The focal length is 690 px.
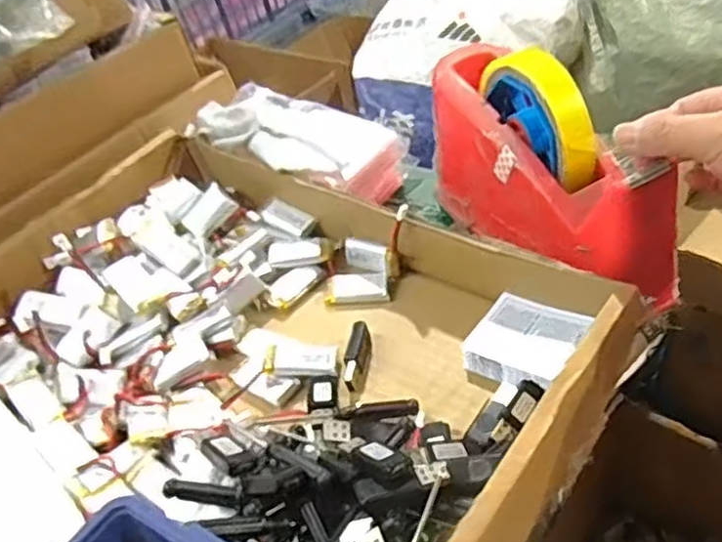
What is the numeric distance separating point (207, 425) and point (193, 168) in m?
0.248

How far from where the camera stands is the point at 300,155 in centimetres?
51.8

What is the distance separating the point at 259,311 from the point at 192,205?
0.313ft

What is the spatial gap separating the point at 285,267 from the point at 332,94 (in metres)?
0.881

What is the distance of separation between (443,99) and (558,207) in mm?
116

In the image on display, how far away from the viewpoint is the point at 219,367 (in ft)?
1.451

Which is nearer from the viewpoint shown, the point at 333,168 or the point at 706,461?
the point at 333,168

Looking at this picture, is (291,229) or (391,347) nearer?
(391,347)

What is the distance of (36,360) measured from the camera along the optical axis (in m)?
0.462

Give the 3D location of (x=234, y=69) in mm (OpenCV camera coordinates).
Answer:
(-228, -385, 1471)

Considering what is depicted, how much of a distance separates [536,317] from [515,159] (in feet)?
0.315

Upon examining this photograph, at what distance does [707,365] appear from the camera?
75.5 centimetres

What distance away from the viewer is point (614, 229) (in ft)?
1.176

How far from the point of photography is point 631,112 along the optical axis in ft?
4.024

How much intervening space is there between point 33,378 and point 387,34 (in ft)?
3.223

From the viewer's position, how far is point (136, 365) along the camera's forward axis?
436 millimetres

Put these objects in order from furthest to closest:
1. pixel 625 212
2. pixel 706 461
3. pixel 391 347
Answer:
pixel 706 461 → pixel 391 347 → pixel 625 212

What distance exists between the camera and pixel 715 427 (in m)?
0.822

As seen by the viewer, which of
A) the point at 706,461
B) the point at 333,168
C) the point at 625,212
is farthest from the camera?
the point at 706,461

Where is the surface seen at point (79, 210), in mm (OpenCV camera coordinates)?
(-183, -37, 522)

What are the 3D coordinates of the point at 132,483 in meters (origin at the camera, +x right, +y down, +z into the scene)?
(-0.114, 0.111, 0.376)

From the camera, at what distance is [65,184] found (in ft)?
1.774

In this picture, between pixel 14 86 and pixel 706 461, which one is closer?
pixel 14 86
